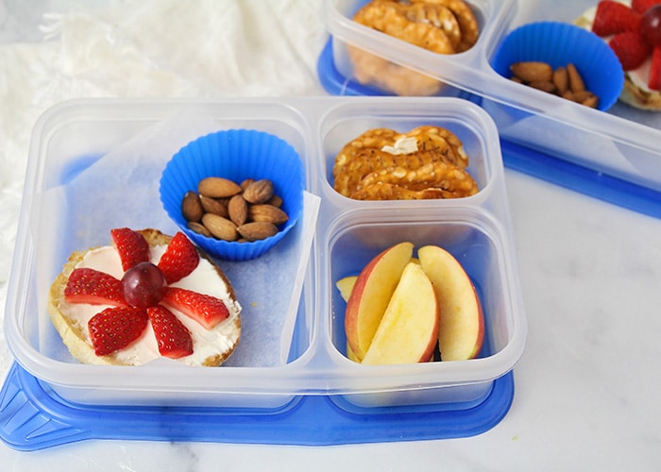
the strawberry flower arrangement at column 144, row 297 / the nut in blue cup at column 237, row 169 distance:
10.7 centimeters.
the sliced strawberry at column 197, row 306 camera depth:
55.4 centimeters.
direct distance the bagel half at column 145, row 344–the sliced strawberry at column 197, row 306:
3.0 centimeters.
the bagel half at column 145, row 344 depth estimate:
54.9 centimeters.
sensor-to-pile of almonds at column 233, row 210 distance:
59.7 centimeters.
